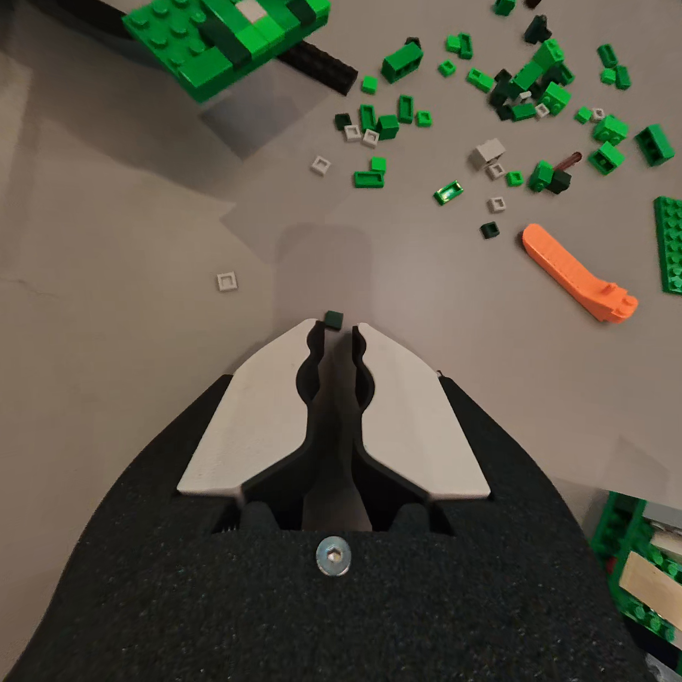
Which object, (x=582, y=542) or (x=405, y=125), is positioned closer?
(x=582, y=542)

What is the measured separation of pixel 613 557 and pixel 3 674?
25.0 cm

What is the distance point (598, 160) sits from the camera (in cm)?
19.7

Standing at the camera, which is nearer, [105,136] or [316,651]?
[316,651]

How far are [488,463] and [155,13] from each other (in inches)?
6.52

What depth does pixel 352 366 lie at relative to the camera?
0.480 ft

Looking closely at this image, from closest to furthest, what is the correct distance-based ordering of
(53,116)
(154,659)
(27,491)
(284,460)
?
(154,659) → (284,460) → (27,491) → (53,116)

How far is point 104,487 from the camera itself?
0.390 ft

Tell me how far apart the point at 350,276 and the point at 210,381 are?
0.084 metres

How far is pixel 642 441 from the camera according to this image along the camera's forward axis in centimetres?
16.4

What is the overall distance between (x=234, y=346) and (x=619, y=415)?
0.206 m

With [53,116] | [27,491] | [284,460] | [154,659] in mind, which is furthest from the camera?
[53,116]

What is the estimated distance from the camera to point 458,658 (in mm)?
39

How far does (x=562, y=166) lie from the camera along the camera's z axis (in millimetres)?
188

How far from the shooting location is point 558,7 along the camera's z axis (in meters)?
0.223

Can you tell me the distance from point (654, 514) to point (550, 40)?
27.5 centimetres

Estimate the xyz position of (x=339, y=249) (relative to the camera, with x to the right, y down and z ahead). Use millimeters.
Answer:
(-1, -48, 158)

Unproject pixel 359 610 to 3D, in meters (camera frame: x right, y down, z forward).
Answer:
(0.003, 0.039, 0.043)

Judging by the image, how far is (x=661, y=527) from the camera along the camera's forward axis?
5.21 inches

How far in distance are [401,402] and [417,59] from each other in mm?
214

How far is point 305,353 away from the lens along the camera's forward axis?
0.103 metres

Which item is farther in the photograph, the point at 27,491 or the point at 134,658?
the point at 27,491

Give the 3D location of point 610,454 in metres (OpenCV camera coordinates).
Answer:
(0.141, 0.060, 0.160)
